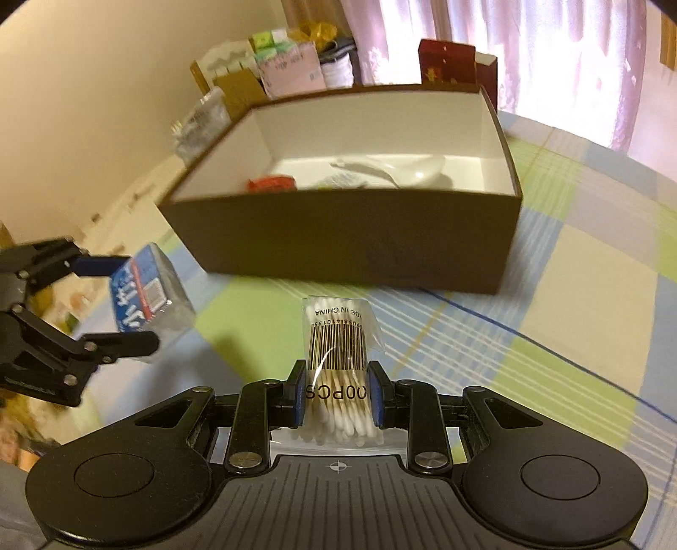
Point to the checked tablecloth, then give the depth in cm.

(x=571, y=296), 25.3 centimeters

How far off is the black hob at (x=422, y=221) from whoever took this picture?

I can't see the black hob here.

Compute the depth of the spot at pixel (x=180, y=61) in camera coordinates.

119.7 centimeters

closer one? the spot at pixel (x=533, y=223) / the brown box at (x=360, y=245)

the brown box at (x=360, y=245)

